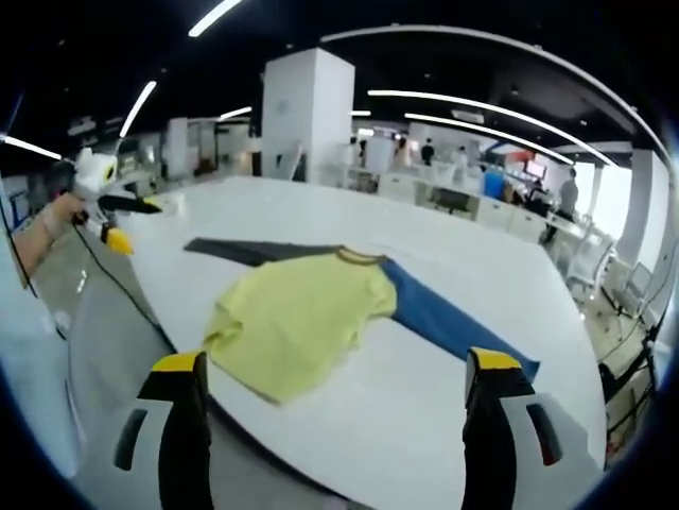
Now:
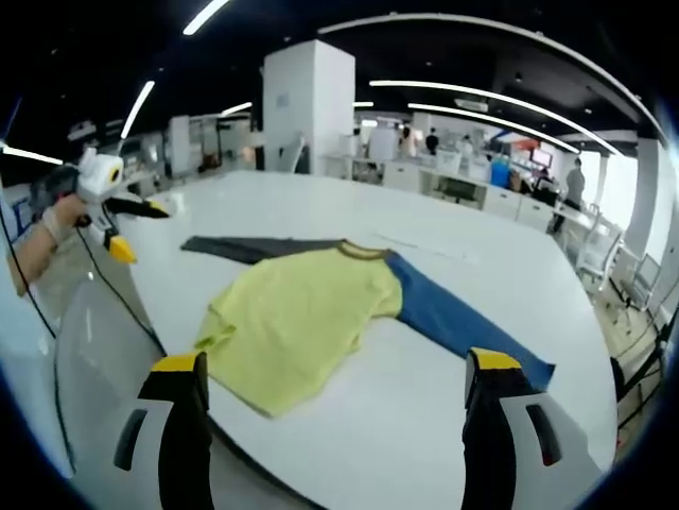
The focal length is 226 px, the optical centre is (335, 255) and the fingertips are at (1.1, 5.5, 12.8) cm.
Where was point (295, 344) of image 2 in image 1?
[299, 340]
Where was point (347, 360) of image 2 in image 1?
[348, 356]
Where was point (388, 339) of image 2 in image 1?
[385, 337]
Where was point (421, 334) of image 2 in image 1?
[415, 332]
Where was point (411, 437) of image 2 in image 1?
[409, 426]
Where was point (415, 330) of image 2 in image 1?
[409, 329]
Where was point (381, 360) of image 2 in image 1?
[379, 355]
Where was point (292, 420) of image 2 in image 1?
[297, 409]
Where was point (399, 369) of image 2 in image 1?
[396, 363]
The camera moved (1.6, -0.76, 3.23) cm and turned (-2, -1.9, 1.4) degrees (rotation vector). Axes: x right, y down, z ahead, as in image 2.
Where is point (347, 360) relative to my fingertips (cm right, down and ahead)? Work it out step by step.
Match in image 1: (348, 356)
Lens distortion: too large to triangulate
Estimated depth ≈ 28.3 cm
Right of the camera ≈ 1.6 cm
Down from the camera ≈ 14.3 cm
Offset = (right, down, depth) - fingertips = (1.6, 14.3, 28.3) - (1.1, 5.5, 12.8) = (0.5, 8.8, 15.5) cm
Would the fingertips close on that exact spot? no
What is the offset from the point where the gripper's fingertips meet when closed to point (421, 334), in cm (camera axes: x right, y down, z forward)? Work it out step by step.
Match in image 1: (415, 332)
Lens distortion: small
Without the rotation = (415, 332) rotated by (2, 1.9, -1.4) degrees = (424, 322)
Parallax in y = 322 - 334 = -12 px
Pixels from centre = 322 - 255 = 67 px
Depth = (focal length · move down - pixels from centre · move ahead) / parallax = (226 · (-0.76) - 67 · 3.23) / (-12) = (-171.76 - 216.41) / (-12) = -388.17 / (-12) = 32.3 cm
Right of the camera ≈ 13.6 cm
Down from the camera ≈ 12.4 cm
Offset = (right, down, depth) - fingertips = (13.6, 12.4, 32.3) - (1.1, 5.5, 12.8) = (12.5, 6.9, 19.5) cm
Would the fingertips close on that exact spot? no
